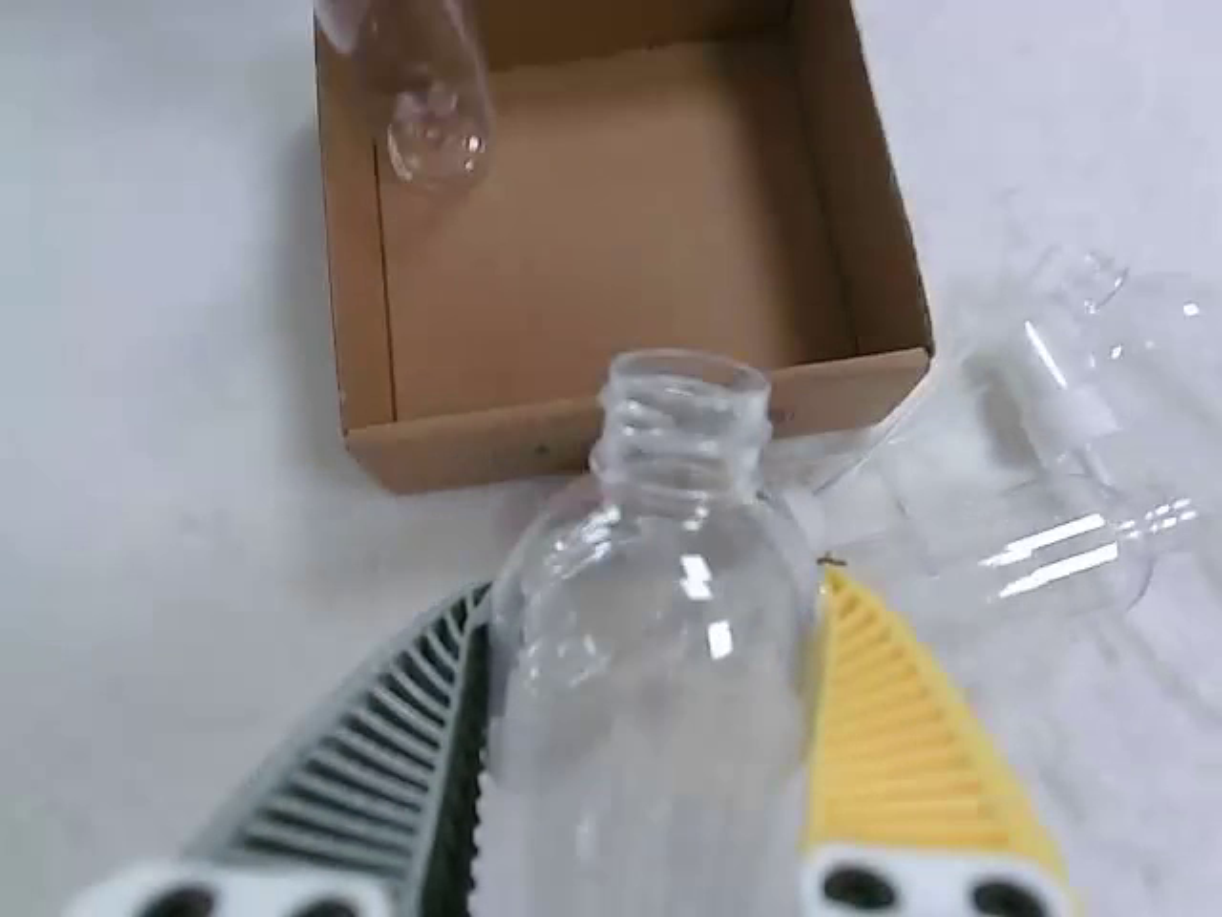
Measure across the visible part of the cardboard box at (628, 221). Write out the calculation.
Physical span ≈ 15.9 cm
Edges: (330, 262), (893, 185)
Span in pixels = √((893 - 330)² + (262 - 185)²) = 568 px
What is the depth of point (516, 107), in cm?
31.1
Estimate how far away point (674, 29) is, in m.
0.31
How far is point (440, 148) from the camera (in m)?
0.29
